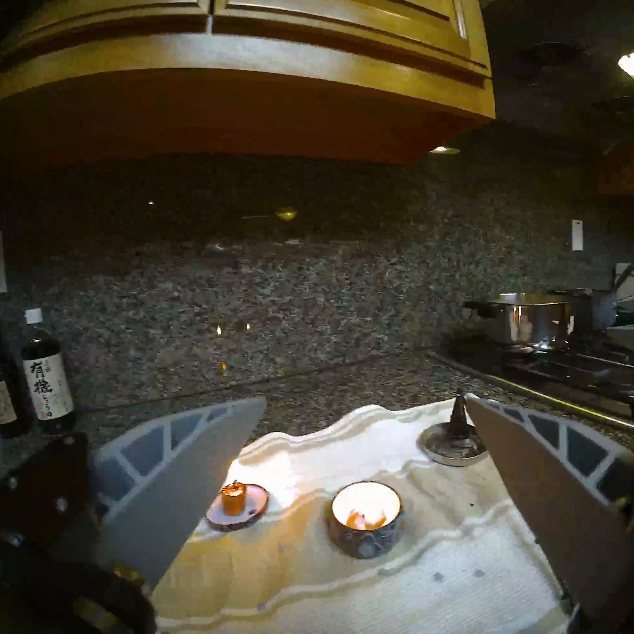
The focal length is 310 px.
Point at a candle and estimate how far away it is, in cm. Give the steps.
Position in the image: (232, 494)
Edges: (233, 482), (233, 515)
Apparent size = 515 - 482 = 33 px
True size ≈ 3.0 cm
Depth = focal length × true size / apparent size = 310 × 3.0 / 33 = 28.2 cm
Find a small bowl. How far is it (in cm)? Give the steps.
Position in the image: (372, 498)
Edges: (366, 481), (366, 559)
Apparent size = 559 - 481 = 78 px
True size ≈ 6.4 cm
Depth = focal length × true size / apparent size = 310 × 6.4 / 78 = 25.4 cm
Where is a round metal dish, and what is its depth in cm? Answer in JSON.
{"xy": [454, 452], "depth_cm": 35.2}
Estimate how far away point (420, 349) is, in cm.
79.5
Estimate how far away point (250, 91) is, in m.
0.358
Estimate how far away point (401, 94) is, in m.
0.395
